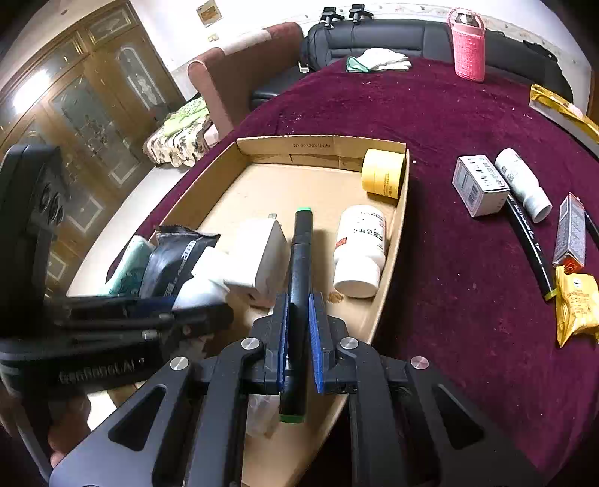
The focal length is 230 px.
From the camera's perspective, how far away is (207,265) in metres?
0.148

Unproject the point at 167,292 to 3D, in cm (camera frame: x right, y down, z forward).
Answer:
(-9.8, 3.6, 15.1)

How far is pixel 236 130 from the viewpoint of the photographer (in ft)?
1.186

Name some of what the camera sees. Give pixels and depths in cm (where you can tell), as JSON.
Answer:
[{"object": "grey carton", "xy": [479, 185], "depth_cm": 13.6}, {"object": "slim black marker", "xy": [300, 300], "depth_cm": 12.9}, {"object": "black pen", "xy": [528, 244]}, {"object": "maroon velvet worktop", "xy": [431, 112], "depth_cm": 26.1}, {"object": "yellow snack packet", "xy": [577, 304]}]

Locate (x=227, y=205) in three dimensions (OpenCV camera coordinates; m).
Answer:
(-0.078, -0.043, 0.245)

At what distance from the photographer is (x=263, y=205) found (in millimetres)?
228

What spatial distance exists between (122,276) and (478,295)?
0.925ft

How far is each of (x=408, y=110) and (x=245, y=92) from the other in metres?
1.272

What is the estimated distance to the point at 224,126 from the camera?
126.7cm

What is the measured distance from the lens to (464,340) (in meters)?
0.115

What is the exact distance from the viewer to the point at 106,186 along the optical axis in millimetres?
2030

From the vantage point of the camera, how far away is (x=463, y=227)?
159 millimetres

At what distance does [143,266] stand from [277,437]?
17.2 cm

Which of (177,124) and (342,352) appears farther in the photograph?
(177,124)

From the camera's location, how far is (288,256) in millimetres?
167

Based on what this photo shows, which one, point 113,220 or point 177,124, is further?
point 113,220

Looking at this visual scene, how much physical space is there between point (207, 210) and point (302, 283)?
0.164 meters

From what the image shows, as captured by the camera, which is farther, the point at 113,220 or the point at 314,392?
the point at 113,220
